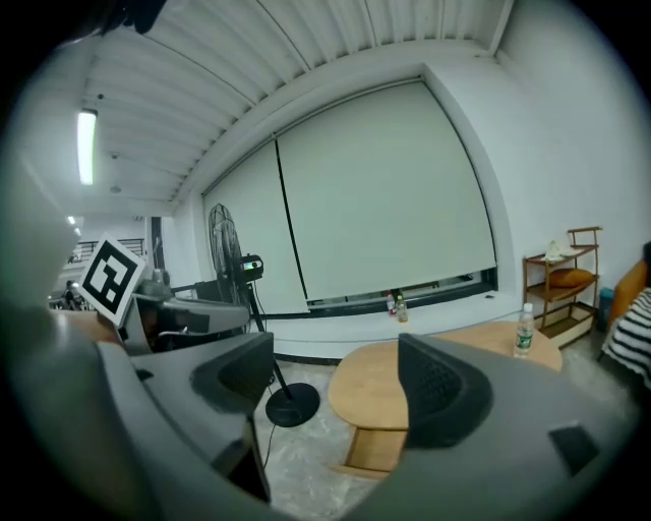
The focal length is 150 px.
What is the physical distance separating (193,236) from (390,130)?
9.844 ft

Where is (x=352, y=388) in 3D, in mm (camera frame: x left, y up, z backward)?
(-93, -538, -535)

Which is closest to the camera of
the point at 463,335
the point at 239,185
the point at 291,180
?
the point at 463,335

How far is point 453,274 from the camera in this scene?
3.434 ft

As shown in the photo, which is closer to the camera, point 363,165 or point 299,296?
point 363,165

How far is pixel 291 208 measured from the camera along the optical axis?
4.907 feet

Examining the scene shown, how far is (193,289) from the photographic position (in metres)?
1.249

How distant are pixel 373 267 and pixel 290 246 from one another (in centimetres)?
84.1

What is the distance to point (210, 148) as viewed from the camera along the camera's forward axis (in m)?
1.612

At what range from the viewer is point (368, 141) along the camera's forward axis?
1.164 metres

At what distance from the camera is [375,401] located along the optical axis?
43.7 cm

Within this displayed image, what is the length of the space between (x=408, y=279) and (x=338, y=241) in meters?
0.677

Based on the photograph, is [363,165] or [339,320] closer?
[363,165]

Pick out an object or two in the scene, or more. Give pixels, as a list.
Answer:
- fan (229, 266)
- bottle (523, 331)
- wooden drawer (378, 449)
- coffee table (488, 345)

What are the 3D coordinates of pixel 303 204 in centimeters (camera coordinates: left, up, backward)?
(25.9, 54.8, -144.5)

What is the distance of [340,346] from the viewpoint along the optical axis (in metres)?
1.217

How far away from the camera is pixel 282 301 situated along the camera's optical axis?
165.5 centimetres

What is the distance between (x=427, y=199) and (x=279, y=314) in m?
2.004
